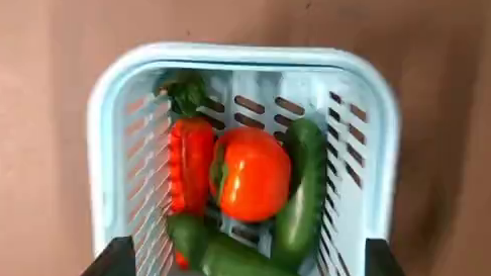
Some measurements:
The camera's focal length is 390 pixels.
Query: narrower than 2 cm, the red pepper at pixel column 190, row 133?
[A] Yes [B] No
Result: B
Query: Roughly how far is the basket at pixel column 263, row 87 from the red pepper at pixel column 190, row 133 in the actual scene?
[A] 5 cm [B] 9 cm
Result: B
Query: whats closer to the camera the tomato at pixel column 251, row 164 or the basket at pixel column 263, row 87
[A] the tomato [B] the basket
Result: A
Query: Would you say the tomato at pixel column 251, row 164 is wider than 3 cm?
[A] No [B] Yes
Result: B
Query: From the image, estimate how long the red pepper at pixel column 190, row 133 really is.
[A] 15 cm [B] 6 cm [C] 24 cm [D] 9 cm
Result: D
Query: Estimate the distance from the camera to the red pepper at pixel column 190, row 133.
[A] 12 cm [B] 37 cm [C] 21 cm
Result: B
